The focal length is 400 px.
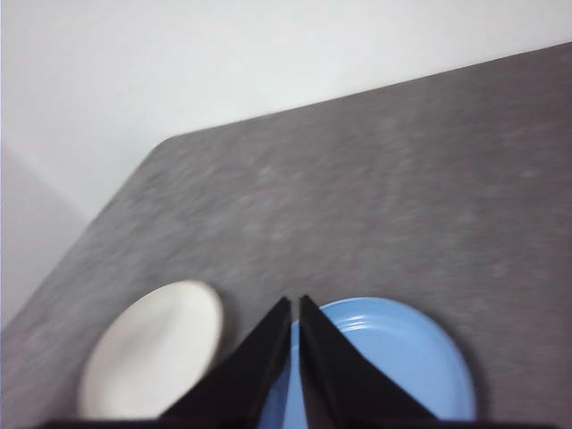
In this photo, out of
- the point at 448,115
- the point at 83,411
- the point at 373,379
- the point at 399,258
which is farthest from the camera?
the point at 448,115

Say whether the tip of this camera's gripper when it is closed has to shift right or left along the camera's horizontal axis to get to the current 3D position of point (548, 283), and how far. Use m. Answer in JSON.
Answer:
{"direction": "right", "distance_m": 0.232}

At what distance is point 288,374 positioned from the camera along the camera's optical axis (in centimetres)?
11.1

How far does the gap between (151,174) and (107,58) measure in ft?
0.887

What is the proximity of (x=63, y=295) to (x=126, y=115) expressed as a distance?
49.0cm

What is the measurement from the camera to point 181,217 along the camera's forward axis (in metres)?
0.729

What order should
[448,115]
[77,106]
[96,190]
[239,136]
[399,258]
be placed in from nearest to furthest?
1. [399,258]
2. [448,115]
3. [239,136]
4. [77,106]
5. [96,190]

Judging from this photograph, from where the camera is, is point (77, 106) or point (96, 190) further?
point (96, 190)

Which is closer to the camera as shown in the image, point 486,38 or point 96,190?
point 486,38

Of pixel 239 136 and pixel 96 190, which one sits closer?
pixel 239 136

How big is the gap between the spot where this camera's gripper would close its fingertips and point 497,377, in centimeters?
29.1

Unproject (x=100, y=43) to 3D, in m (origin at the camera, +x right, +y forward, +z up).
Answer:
(-0.413, 0.869, 0.365)

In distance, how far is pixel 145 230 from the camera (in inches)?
29.66

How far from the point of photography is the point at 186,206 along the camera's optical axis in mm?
752

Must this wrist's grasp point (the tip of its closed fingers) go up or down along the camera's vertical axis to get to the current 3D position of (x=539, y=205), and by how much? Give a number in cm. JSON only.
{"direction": "up", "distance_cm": 3.8}

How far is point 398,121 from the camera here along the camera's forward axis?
0.656m

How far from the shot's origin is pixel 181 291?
0.561 m

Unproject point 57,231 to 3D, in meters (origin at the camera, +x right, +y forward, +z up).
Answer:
(-0.776, 1.334, -0.059)

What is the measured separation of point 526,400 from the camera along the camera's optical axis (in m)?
0.314

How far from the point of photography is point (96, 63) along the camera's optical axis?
0.912 metres

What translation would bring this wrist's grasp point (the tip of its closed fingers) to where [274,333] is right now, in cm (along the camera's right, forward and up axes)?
(-0.5, -2.7, 0.1)

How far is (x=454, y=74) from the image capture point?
68.0 cm

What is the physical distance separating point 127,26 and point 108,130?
334 millimetres

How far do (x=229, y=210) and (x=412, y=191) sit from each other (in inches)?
12.07

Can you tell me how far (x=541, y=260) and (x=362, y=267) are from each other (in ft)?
0.589

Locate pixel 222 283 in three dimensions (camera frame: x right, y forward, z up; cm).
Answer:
(-9.8, 56.0, -9.8)

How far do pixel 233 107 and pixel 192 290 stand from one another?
0.491 meters
